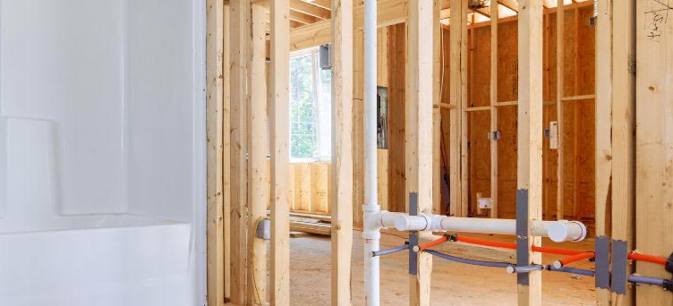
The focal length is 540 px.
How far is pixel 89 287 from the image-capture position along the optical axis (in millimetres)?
2746

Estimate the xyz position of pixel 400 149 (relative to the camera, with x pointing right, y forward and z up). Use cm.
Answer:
(83, 697, 4)

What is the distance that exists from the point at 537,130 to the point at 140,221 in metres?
2.37

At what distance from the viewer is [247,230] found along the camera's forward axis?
10.1ft

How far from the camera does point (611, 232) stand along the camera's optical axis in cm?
173

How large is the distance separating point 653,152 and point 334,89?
55.9 inches

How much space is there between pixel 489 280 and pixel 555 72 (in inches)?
155

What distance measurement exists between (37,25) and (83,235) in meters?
1.46

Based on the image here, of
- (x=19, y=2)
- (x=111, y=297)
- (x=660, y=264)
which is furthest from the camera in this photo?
(x=19, y=2)

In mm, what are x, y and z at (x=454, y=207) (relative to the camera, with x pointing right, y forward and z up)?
(1428, 6536, -657)

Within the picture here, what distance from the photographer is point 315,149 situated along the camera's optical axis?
903 cm

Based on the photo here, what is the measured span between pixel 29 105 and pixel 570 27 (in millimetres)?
6163

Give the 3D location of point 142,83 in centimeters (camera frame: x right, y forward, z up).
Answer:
(-122, 346, 44)

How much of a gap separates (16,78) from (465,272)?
10.7ft

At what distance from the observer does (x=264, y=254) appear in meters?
3.10

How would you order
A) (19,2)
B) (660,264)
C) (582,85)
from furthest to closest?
(582,85), (19,2), (660,264)

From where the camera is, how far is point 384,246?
17.6 feet

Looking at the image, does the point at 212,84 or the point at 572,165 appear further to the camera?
the point at 572,165

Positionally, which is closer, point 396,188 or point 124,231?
point 124,231

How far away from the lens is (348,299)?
258cm

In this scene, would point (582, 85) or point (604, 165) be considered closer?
point (604, 165)

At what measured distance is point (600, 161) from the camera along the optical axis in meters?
1.65

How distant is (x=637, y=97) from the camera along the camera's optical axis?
5.17ft
